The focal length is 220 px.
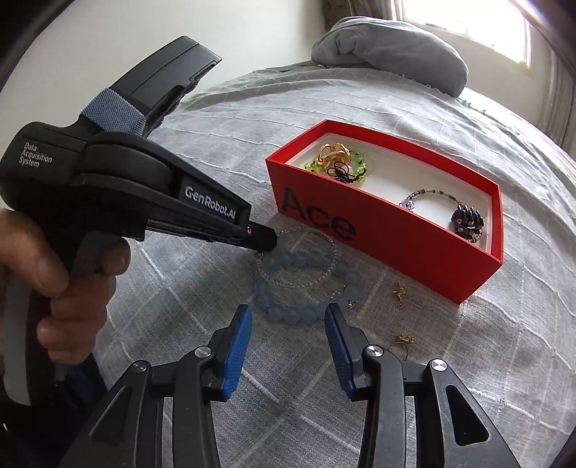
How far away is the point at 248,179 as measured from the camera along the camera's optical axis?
0.24m

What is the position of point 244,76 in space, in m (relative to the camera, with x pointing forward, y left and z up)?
(0.627, 0.168, 0.660)

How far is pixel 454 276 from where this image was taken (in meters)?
0.12

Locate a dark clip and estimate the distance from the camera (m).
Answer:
[468, 221], 0.110 m

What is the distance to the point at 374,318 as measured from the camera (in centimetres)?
13.6

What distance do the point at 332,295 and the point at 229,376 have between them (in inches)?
3.80

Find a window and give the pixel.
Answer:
(468, 25)

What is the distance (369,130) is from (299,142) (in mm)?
67

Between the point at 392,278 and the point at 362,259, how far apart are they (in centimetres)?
2.8

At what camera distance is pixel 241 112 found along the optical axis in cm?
38.7

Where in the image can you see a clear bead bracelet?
[306,281]

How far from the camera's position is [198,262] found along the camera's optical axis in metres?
0.18

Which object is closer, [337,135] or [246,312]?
[246,312]

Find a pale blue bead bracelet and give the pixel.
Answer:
(298, 313)

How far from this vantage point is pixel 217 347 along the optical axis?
82 mm

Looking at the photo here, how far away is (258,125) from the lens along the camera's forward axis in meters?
0.33

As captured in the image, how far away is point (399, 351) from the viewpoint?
0.12 metres

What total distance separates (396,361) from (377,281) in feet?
0.28

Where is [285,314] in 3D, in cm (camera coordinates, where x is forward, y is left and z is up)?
(14.7, 0.3, -4.2)

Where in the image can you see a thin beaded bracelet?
(430, 196)

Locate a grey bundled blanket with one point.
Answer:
(389, 50)

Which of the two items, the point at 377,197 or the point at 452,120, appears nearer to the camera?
the point at 377,197
